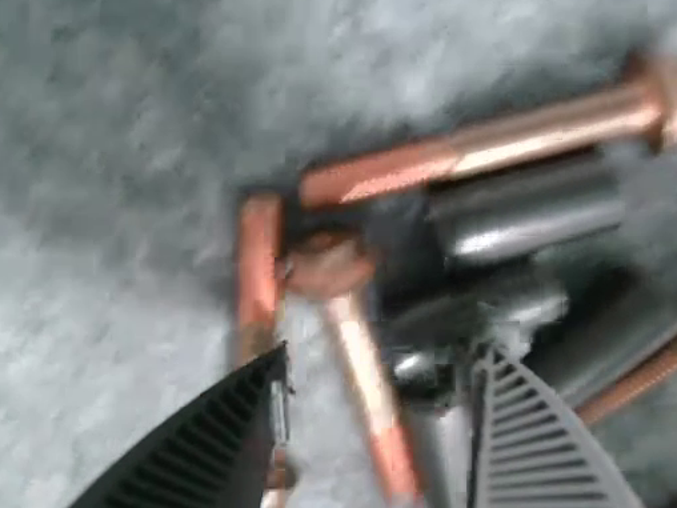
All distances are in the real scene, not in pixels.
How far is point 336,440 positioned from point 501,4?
0.348 ft

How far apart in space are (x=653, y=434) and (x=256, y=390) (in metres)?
0.10

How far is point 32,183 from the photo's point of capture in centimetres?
12.9

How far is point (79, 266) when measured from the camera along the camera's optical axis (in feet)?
0.44

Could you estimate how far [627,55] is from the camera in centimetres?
12.7

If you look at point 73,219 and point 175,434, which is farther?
point 73,219

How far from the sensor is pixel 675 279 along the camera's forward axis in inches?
5.63

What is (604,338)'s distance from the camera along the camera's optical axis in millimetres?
135

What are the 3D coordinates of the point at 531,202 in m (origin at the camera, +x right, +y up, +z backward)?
(0.038, 0.010, -0.123)

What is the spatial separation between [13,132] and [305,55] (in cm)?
6.3

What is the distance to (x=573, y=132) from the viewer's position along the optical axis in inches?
4.82

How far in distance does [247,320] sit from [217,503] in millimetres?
51

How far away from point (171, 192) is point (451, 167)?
6.0cm

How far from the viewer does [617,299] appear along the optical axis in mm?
137

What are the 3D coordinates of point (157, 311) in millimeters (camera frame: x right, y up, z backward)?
(-43, -14, -139)

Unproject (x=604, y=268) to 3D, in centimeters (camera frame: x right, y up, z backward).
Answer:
(6.1, -0.3, -14.1)

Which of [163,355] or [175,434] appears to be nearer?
[175,434]

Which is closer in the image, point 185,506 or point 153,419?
point 185,506

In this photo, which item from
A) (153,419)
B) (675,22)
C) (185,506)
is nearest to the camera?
(185,506)

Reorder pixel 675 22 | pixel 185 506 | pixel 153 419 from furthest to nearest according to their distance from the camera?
pixel 153 419 → pixel 675 22 → pixel 185 506

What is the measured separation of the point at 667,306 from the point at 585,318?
0.63 inches

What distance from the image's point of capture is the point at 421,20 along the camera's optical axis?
122 millimetres

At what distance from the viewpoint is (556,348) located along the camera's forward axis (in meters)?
0.14
